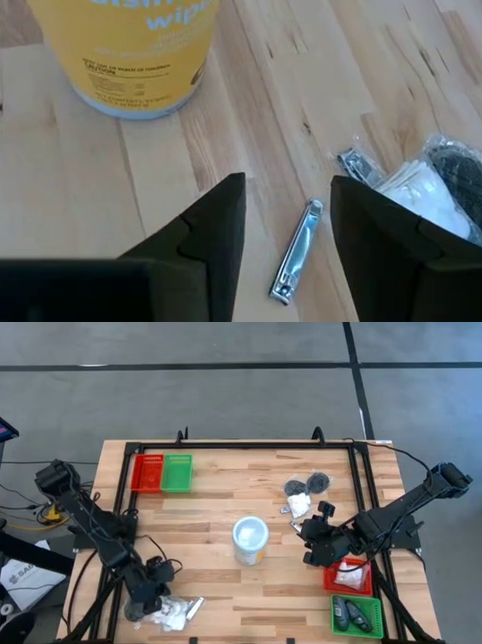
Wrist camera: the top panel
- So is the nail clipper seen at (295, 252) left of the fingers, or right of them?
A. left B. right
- B
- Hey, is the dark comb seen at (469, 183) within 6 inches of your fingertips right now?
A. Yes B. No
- B
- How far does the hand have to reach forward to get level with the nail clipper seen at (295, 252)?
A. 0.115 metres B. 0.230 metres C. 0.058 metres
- A
